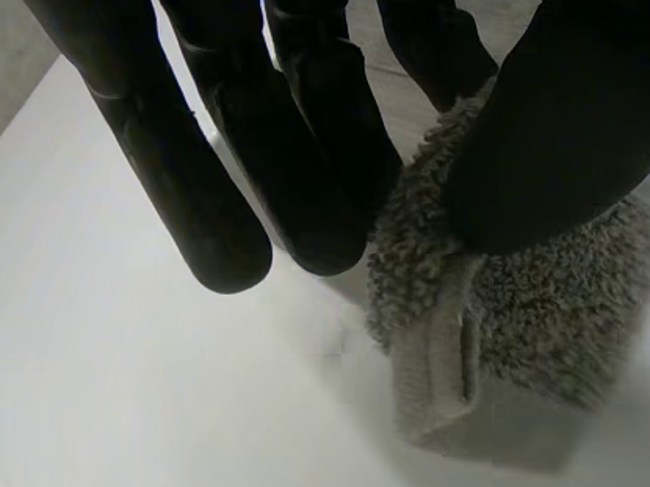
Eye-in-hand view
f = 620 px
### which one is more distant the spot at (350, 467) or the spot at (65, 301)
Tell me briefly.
The spot at (65, 301) is more distant.

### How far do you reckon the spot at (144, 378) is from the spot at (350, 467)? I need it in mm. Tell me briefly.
Somewhere around 150 mm.

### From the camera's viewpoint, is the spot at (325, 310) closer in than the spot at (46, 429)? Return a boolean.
true

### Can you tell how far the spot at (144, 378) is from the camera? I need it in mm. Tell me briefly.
Around 345 mm.

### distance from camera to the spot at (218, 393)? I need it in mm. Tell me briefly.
It's about 305 mm away.

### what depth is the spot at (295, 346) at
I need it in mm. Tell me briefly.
Depth: 286 mm.

